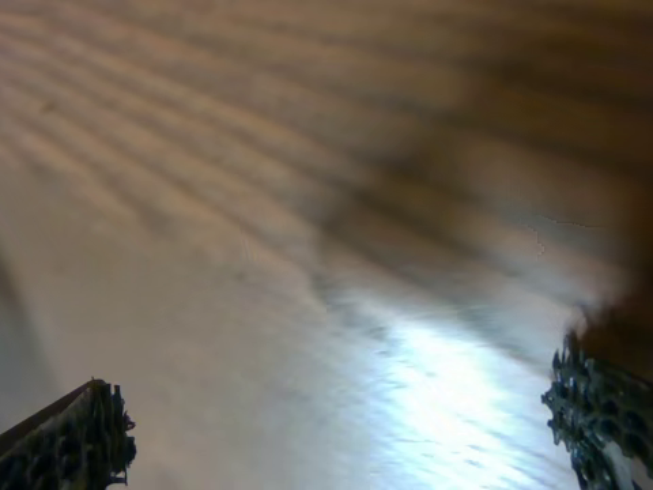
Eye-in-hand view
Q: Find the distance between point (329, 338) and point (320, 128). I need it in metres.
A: 0.061
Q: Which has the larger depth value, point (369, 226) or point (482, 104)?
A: point (369, 226)
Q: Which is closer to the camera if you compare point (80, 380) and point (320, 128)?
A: point (320, 128)
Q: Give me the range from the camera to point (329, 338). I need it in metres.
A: 0.132
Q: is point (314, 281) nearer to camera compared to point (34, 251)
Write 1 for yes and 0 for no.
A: 1
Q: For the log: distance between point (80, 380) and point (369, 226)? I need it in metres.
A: 0.184
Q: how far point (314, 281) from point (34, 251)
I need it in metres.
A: 0.169
